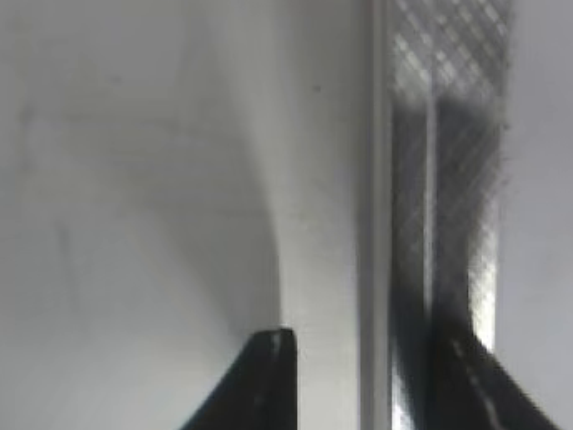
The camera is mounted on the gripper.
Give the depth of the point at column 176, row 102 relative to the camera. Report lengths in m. 0.102
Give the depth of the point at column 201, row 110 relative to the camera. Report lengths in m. 0.103
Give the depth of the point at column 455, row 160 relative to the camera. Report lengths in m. 0.104
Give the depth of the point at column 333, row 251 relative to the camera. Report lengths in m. 0.108
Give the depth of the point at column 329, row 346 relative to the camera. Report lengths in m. 0.112
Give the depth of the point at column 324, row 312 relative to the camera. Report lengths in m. 0.111
